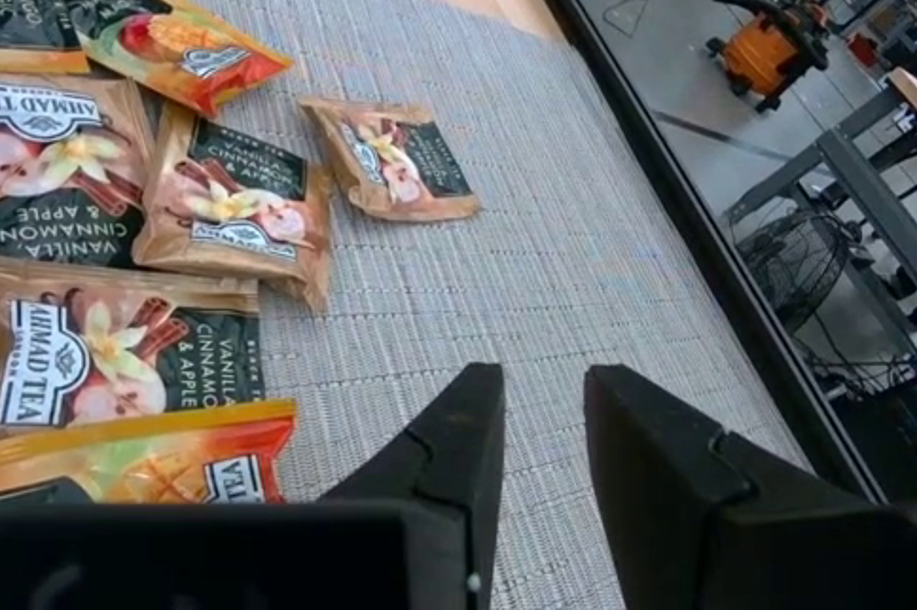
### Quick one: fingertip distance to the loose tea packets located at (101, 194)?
~15.4 cm

